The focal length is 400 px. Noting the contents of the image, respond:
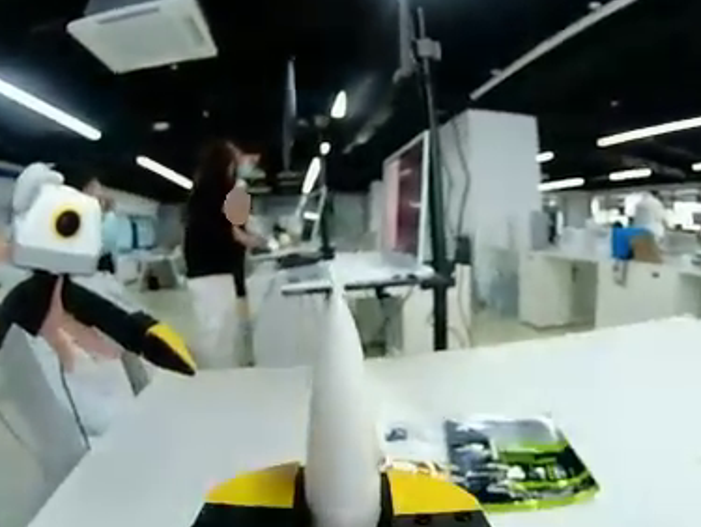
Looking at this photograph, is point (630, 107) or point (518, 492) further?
point (630, 107)

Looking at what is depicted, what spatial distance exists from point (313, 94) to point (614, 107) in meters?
3.869

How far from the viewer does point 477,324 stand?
3771 mm

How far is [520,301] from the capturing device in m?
3.677

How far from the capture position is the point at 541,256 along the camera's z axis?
347.3 centimetres

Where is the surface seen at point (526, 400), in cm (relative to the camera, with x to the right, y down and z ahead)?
(21.2, 16.2, 42.1)

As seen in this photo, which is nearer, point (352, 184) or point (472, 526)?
point (472, 526)

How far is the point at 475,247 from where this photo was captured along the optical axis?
4.364 metres

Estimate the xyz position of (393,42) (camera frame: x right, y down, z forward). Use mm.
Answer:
(66, -345, 544)

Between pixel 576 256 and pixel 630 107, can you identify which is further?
pixel 630 107

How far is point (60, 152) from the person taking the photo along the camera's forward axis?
4.750m

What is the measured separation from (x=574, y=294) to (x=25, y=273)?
4.041 meters

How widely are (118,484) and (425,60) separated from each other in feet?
3.099

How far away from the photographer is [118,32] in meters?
2.141

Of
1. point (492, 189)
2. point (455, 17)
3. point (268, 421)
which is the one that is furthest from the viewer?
point (492, 189)

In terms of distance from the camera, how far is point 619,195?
4760mm

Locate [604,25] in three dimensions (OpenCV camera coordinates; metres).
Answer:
(2.176, -2.104, 2.431)

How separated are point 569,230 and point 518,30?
6.199ft

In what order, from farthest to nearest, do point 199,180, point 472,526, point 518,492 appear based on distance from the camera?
1. point 199,180
2. point 518,492
3. point 472,526

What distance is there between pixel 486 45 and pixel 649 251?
2.377 m

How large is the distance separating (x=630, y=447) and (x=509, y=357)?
31.4 cm

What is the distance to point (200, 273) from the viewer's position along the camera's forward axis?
2102 millimetres

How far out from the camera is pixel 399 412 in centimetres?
42.4
